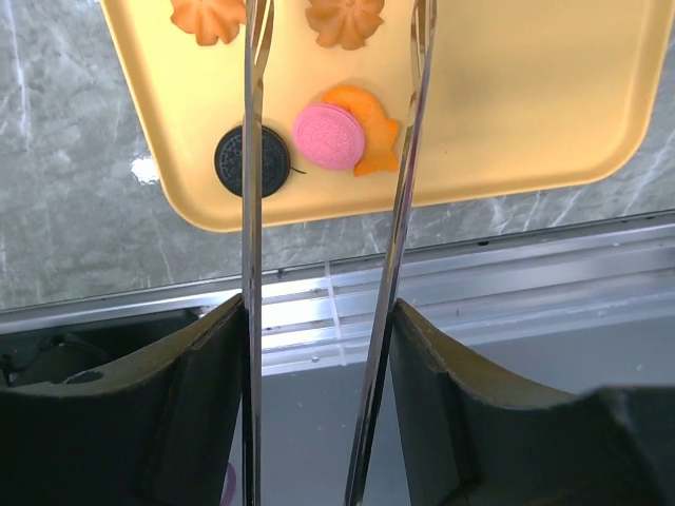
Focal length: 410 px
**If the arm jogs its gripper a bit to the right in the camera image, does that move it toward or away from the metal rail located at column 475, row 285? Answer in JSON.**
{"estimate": "toward"}

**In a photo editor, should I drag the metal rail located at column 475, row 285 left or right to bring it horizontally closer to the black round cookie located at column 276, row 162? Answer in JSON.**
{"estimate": "left"}

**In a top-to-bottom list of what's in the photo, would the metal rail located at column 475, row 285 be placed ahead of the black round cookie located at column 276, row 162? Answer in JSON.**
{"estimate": "no"}

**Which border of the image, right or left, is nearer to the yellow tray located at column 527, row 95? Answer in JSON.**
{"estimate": "right"}

